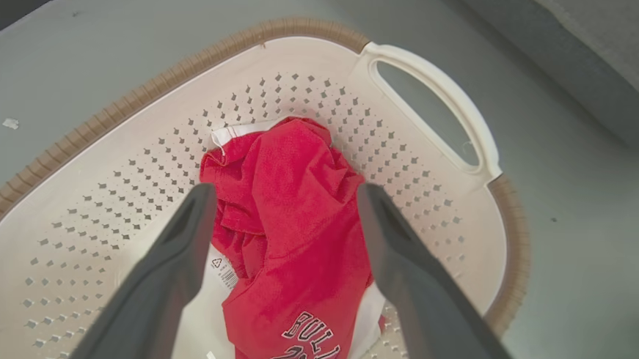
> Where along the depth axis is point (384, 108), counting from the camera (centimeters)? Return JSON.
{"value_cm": 23.6}
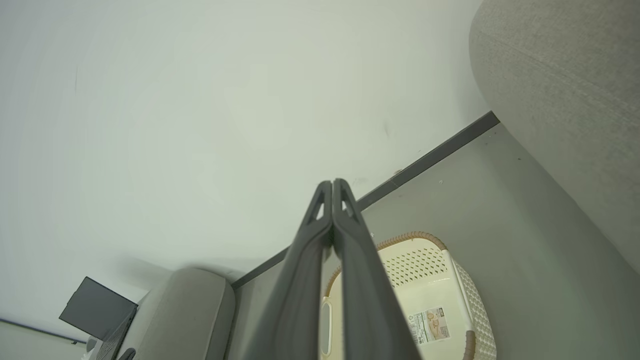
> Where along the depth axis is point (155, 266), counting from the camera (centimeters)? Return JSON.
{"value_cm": 113.1}
